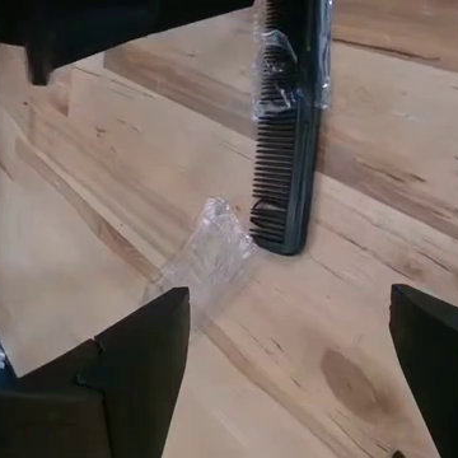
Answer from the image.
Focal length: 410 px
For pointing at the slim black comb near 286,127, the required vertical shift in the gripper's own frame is up.
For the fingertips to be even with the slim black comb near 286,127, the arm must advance 7 centimetres.
